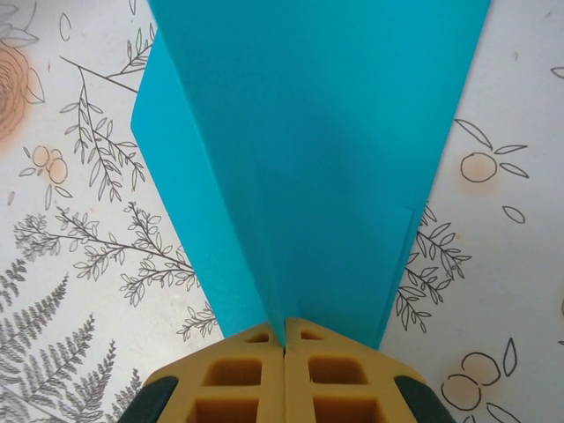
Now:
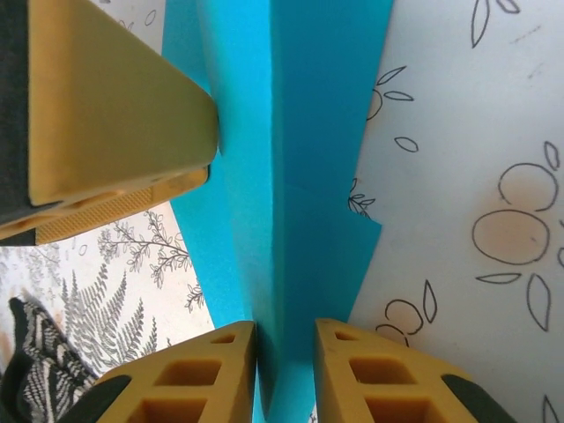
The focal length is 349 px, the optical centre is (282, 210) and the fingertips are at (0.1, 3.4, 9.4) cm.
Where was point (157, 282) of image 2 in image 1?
[130, 297]
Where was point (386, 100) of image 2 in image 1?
[501, 170]
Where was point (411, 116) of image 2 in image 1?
[524, 192]
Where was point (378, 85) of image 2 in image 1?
[495, 154]
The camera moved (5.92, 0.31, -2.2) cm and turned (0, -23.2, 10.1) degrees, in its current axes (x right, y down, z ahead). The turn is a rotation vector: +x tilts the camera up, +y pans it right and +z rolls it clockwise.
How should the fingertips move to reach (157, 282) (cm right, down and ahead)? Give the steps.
In image 1: (130, 297)
Lens distortion: small
Corrected for the turn = (130, 297) rotated by (0, 23.2, -10.1) degrees = (295, 302)
Parallax in x = 295 - 157 = 138 px
Pixels from centre = 295 - 282 = 13 px
Depth = (focal length * move right - pixels from centre * move ahead) / parallax = (349 * 5.92 - 13 * (-2.2)) / 138 = (2066.08 - (-28.6)) / 138 = 2094.68 / 138 = 15.2 cm
Right of the camera = (x - centre x) * depth / focal length = (157 - 282) * 15.2 / 349 = -5.4 cm
Down from the camera = (y - centre y) * depth / focal length = (282 - 210) * 15.2 / 349 = 3.1 cm
Offset = (right, down, depth) - fingertips = (-5.4, 3.1, 15.2) - (0.1, 3.4, 9.4) = (-5.5, -0.3, 5.8) cm
Between the fingers? no
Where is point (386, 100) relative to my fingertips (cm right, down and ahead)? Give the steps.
In image 1: (501, 170)
Lens distortion: small
Corrected for the turn = (501, 170) rotated by (0, 23.2, -10.1) degrees = (766, 79)
Parallax in x = 766 - 386 = 380 px
Pixels from centre = 766 - 282 = 484 px
Depth = (focal length * move right - pixels from centre * move ahead) / parallax = (349 * 5.92 - 484 * (-2.2)) / 380 = (2066.08 - (-1064.8)) / 380 = 3130.88 / 380 = 8.2 cm
Right of the camera = (x - centre x) * depth / focal length = (386 - 282) * 8.2 / 349 = 2.4 cm
Down from the camera = (y - centre y) * depth / focal length = (100 - 210) * 8.2 / 349 = -2.6 cm
Offset = (right, down, depth) - fingertips = (2.4, -2.6, 8.2) - (0.1, 3.4, 9.4) = (2.3, -6.0, -1.2) cm
Between the fingers? no
